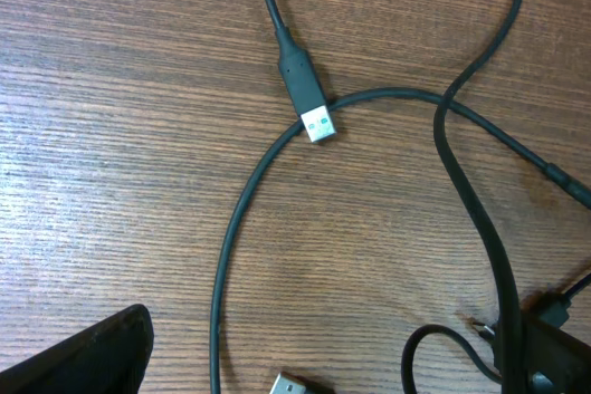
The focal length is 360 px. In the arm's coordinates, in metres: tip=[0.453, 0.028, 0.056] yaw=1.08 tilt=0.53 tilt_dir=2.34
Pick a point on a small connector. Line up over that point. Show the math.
Small connector: pixel (574, 188)
Where the gripper would land: (303, 281)
Gap right in the picture: about 0.130 m
Gap up in the picture: about 0.043 m
Picture right, in the arm's axes = (cos(yaw), sin(yaw)) = (cos(1.08), sin(1.08)) = (0.471, 0.882)
Picture up, in the arm's axes = (-sin(yaw), cos(yaw)) = (-0.882, 0.471)
Move = gap right * picture right + gap up * picture up = 0.130 * (0.471, 0.882) + 0.043 * (-0.882, 0.471) = (0.023, 0.135) m
Goal = tip + move = (0.453, 0.028) + (0.023, 0.135) = (0.476, 0.163) m
Distance to move = sqrt(0.023^2 + 0.135^2) = 0.137 m
Lined up already (within 0.02 m)? 0.137 >= 0.02, so no
